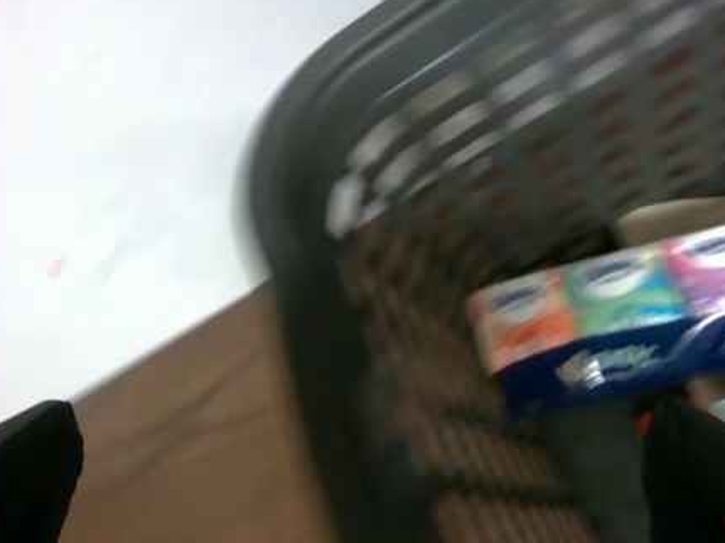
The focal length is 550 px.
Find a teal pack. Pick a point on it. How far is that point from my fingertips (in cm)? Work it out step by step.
Where the fingertips would meet: at (329, 434), depth ~ 9.5 cm
Teal pack: at (621, 287), depth ~ 28.8 cm
Forward = object depth - fingertip depth = 28.8 - 9.5 = 19.3 cm
Right of the fingertips ~ 15.2 cm
Down from the fingertips ~ -0.9 cm
Total distance = sqrt(forward**2 + right**2 + down**2) = sqrt(19.3**2 + 15.2**2 + (-0.9)**2) = 24.6 cm
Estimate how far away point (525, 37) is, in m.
0.249
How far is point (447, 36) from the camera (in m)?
0.237
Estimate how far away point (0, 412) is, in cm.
62.5
